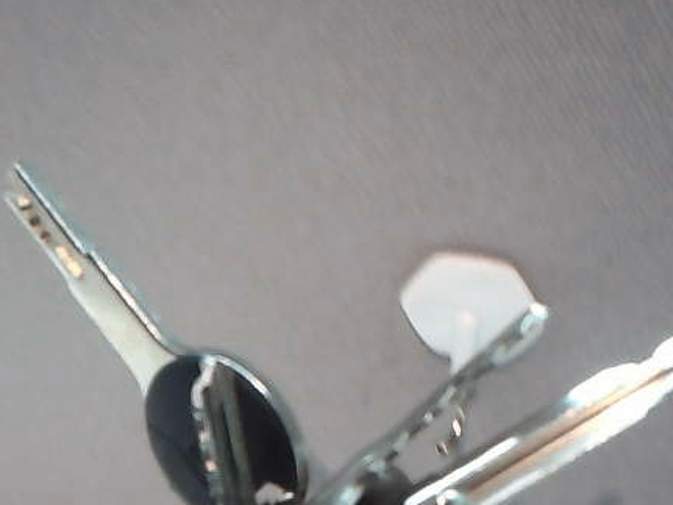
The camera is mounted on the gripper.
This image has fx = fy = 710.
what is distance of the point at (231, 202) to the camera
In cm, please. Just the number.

16.9

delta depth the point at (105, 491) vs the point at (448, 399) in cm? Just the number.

9.9

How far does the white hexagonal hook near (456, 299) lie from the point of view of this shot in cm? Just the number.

16.3

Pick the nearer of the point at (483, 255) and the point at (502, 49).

point at (502, 49)

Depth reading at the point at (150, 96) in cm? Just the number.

15.7

